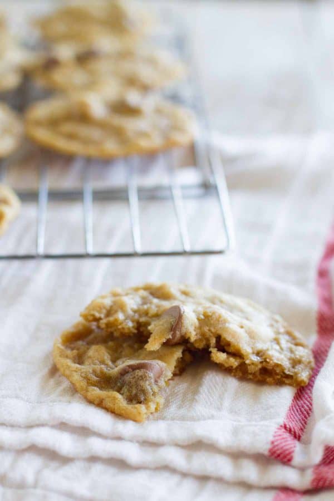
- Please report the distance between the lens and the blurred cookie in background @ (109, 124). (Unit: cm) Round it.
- 49 cm
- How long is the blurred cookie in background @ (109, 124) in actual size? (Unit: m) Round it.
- 0.08 m
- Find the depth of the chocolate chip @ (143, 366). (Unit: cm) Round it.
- 35 cm
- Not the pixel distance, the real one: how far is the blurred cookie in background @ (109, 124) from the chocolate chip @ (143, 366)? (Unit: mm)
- 181 mm
